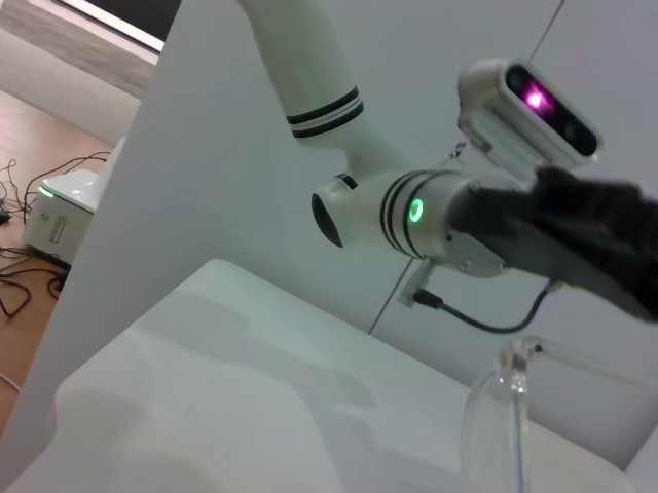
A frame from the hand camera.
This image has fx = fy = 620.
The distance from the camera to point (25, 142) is 321.0 cm.
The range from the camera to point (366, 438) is 56.2 cm.
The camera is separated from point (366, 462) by 52.3 cm.
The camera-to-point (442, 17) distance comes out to 71.4 cm.
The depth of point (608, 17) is 69.9 cm.
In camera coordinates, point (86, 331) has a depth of 86.1 cm.
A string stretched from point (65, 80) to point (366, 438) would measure 463.2 cm.
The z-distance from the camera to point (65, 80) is 451.8 cm.
